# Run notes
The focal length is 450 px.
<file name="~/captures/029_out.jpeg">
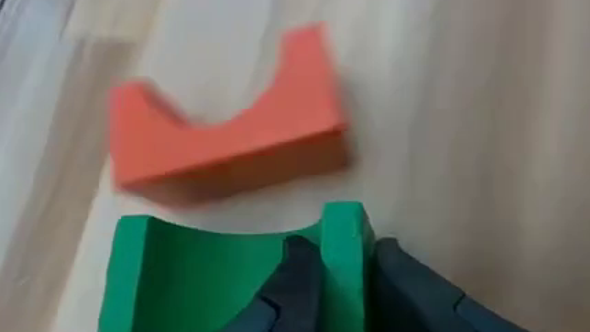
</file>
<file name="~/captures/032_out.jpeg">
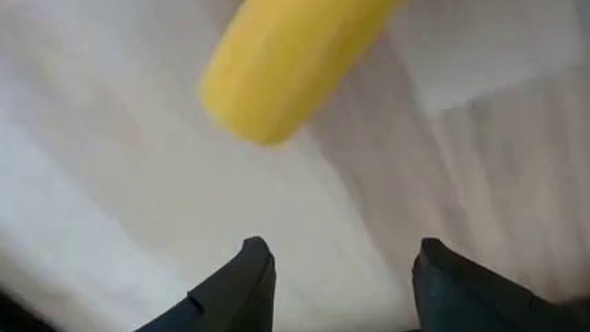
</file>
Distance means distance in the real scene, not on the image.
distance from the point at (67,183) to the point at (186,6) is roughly 0.090 m
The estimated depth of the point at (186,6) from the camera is 0.121 m.
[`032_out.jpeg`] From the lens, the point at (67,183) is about 0.170 m away.
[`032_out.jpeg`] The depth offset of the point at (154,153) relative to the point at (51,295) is -0.065 m.
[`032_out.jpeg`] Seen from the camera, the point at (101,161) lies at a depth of 0.161 m.
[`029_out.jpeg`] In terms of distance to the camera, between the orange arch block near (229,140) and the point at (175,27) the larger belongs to the point at (175,27).
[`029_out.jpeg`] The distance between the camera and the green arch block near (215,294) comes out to 0.108 m.
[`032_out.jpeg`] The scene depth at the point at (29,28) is 0.132 m.
